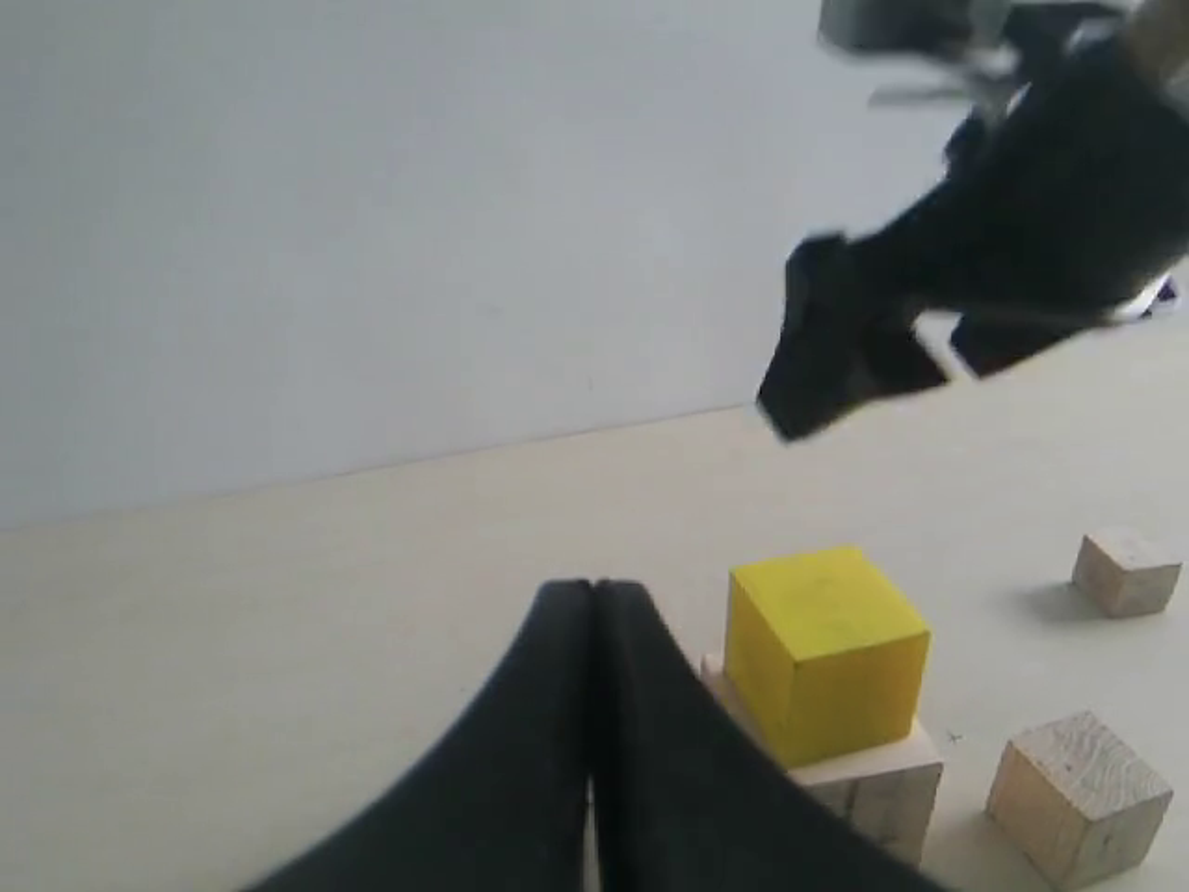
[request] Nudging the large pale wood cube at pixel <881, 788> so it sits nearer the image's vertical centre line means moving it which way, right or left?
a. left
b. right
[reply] a. left
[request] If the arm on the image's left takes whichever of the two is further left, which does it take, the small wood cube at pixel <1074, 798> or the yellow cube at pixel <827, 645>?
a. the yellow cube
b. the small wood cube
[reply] a. the yellow cube
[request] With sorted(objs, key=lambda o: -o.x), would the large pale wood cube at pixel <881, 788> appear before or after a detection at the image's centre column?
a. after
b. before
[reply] b. before
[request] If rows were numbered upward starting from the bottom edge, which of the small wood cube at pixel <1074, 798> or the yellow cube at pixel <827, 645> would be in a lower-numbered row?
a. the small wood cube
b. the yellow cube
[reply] a. the small wood cube
